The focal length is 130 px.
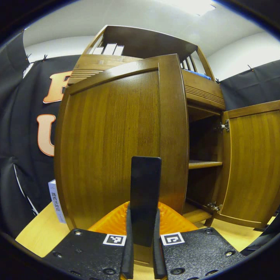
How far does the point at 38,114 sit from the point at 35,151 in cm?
24.3

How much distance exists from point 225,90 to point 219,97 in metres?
0.718

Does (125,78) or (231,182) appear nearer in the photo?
(125,78)

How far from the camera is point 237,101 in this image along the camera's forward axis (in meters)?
0.713

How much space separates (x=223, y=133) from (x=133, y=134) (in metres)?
0.333

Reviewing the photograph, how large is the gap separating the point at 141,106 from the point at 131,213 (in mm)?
151

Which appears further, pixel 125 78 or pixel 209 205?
pixel 209 205

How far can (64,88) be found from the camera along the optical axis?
57.7cm

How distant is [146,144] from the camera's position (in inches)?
6.30

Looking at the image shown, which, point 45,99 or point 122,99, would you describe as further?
point 45,99

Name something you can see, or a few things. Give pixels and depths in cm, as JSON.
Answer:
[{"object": "white box", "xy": [55, 200], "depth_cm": 25.9}]

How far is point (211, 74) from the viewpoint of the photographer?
36.0 cm

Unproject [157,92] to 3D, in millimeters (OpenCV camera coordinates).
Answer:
(25, -75, 162)

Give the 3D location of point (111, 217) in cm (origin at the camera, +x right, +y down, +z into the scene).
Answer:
(-2.7, 8.4, 9.4)

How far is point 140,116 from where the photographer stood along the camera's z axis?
16.7cm

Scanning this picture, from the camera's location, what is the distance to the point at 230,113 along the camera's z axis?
1.016ft

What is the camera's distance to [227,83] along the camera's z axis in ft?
2.422

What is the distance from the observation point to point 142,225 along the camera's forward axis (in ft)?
0.312
